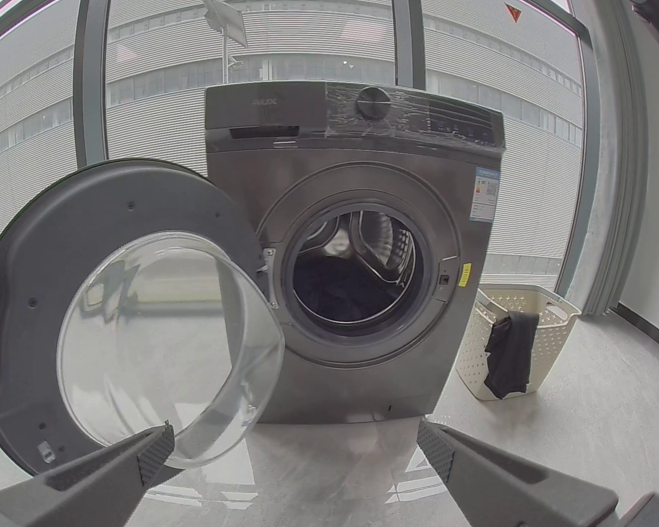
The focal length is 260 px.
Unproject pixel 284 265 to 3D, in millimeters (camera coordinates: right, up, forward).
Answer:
(-89, -3, 508)

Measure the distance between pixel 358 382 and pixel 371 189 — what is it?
465mm

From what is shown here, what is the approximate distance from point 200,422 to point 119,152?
4.500 feet

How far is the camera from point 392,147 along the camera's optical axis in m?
0.456

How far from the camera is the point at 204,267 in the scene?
31.3cm

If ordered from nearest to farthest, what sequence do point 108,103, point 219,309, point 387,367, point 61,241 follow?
point 61,241 < point 219,309 < point 387,367 < point 108,103

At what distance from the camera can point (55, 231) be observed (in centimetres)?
14.3

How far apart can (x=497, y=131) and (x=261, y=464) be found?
940mm

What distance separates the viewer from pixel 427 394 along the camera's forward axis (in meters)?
0.682

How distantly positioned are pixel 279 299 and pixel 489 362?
26.21 inches

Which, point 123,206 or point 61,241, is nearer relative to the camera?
point 61,241

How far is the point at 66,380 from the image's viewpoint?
14.9cm

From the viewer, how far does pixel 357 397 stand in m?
0.648

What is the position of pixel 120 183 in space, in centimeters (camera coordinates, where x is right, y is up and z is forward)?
(-19.4, 8.3, 19.6)

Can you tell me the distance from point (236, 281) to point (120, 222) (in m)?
0.167

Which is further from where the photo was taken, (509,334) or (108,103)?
(108,103)

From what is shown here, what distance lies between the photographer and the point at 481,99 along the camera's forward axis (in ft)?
3.784

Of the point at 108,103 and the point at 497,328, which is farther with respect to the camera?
the point at 108,103

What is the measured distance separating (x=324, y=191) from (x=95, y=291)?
0.391 metres

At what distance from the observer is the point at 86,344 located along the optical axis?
174 mm

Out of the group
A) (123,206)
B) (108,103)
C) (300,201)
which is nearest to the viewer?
(123,206)

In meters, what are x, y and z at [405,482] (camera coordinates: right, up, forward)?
(0.213, -0.537, 0.511)

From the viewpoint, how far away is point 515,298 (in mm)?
928
